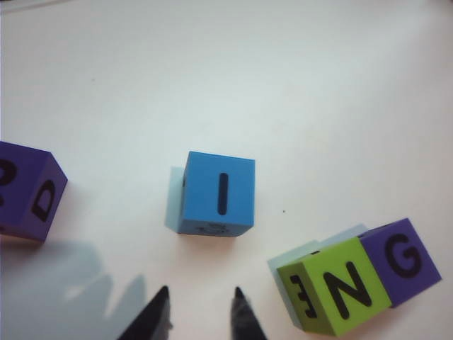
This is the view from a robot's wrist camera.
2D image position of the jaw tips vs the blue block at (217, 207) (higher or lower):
lower
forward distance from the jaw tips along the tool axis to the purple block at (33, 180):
105 millimeters
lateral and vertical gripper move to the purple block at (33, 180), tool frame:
left: 114 millimeters / down: 22 millimeters
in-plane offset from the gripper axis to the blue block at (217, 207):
left: 2 millimeters / down: 49 millimeters
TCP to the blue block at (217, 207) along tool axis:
116 millimeters
